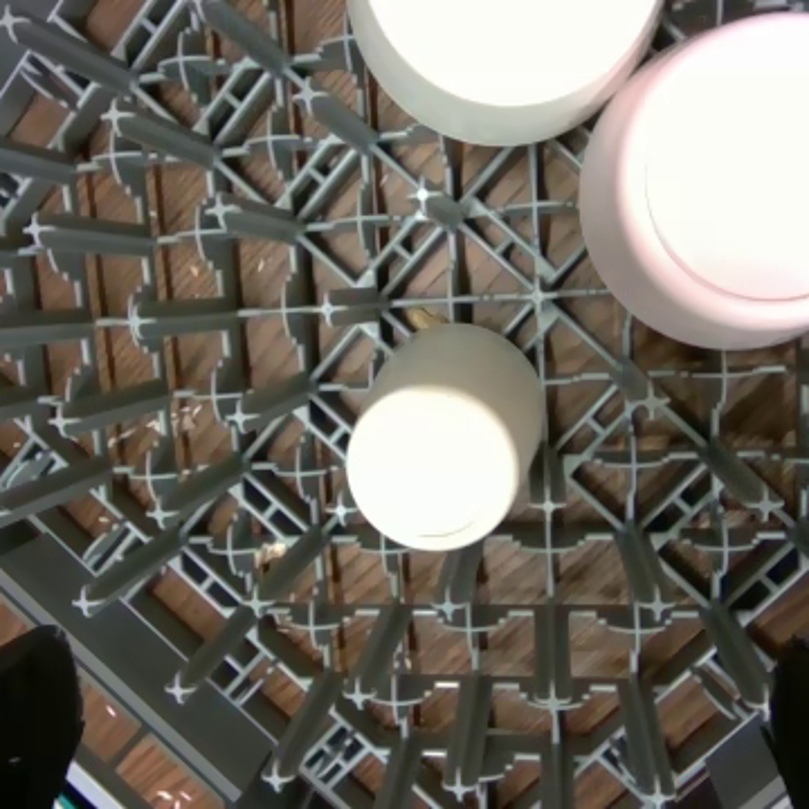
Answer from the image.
Gripper needs to face the cup seen at [760, 171]. What's the shift across and up/down?
Right 10cm, up 4cm
From the fingertips, how far forward (along the gripper axis) is the cup seen at [760, 171]?
Around 16cm
